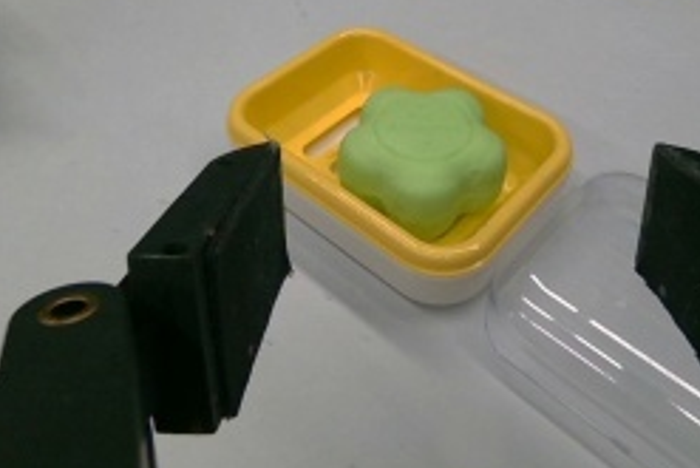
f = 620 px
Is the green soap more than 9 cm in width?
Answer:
No.
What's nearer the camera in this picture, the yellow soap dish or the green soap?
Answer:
The green soap.
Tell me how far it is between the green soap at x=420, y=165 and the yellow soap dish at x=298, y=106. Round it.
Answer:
9 cm.
